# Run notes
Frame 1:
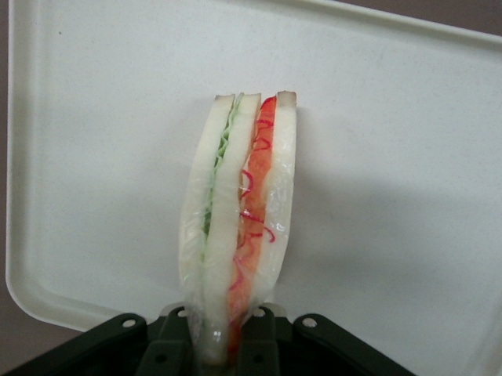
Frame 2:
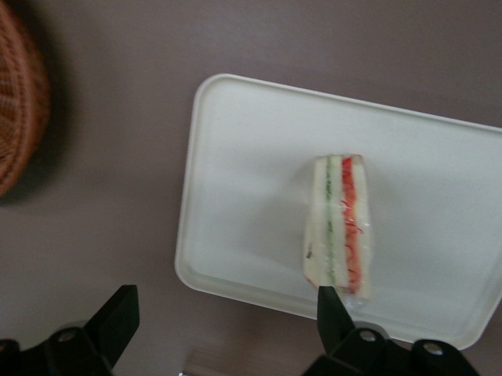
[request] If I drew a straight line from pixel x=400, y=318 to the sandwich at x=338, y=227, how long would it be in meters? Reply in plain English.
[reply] The straight-line distance between pixel x=400, y=318 and the sandwich at x=338, y=227 is 0.186 meters.
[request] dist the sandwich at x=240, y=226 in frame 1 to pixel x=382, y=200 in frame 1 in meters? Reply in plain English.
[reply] In the real scene, the sandwich at x=240, y=226 in frame 1 and pixel x=382, y=200 in frame 1 are separated by 0.121 meters, point to point.
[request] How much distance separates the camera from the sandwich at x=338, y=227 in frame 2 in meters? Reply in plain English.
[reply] The camera depth at the sandwich at x=338, y=227 in frame 2 is 0.282 meters.
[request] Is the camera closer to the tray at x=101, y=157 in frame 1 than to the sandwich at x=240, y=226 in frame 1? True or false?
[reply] false
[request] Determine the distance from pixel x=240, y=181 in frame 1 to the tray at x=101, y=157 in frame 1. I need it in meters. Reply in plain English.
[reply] Measured point to point, pixel x=240, y=181 in frame 1 and the tray at x=101, y=157 in frame 1 are 0.133 meters apart.
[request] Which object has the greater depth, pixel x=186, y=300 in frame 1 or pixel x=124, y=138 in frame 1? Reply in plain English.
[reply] Of pixel x=186, y=300 in frame 1 and pixel x=124, y=138 in frame 1, the one farther from the camera is pixel x=124, y=138 in frame 1.
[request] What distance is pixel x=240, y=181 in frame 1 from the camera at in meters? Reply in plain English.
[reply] Pixel x=240, y=181 in frame 1 has a depth from the camera of 0.137 meters.
